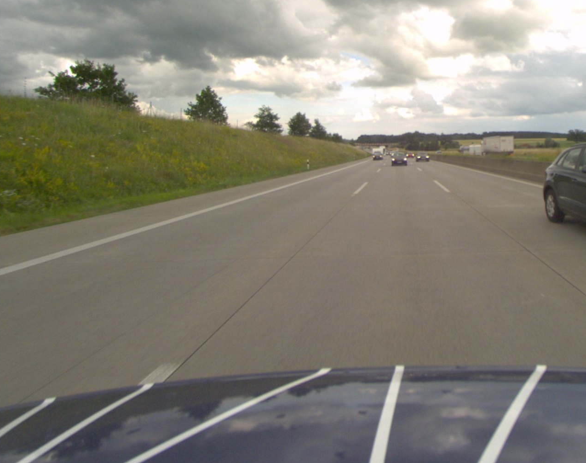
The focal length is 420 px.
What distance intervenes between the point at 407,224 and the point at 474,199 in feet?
16.3

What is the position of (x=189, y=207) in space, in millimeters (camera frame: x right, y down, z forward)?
(-3179, -900, 15374)

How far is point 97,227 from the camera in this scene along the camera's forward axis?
39.8ft

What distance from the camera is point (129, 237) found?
10365 millimetres

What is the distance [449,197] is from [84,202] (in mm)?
13403

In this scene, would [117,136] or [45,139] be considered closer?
[45,139]

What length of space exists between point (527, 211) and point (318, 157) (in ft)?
198

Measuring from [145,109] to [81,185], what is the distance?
20477mm

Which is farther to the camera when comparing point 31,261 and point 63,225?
point 63,225

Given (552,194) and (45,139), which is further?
(45,139)

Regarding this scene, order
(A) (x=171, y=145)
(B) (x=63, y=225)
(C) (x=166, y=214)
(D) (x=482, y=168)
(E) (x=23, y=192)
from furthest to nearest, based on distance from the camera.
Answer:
1. (A) (x=171, y=145)
2. (D) (x=482, y=168)
3. (E) (x=23, y=192)
4. (C) (x=166, y=214)
5. (B) (x=63, y=225)

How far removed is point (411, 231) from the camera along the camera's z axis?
8350 mm

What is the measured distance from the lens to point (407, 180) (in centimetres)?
2202

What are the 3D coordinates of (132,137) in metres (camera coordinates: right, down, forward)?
(-9.41, -5.96, 28.61)

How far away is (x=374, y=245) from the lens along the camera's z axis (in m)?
7.45

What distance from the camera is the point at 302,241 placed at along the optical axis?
841 cm

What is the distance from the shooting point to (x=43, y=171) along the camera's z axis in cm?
1879

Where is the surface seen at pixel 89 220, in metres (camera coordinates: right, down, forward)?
(-5.27, -0.46, 13.43)

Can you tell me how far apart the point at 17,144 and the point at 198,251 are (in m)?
15.6

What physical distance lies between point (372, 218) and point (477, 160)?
979 inches

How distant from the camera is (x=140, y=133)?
1215 inches

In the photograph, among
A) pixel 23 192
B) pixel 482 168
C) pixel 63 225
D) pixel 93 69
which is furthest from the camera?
pixel 93 69

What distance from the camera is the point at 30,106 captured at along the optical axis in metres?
26.1
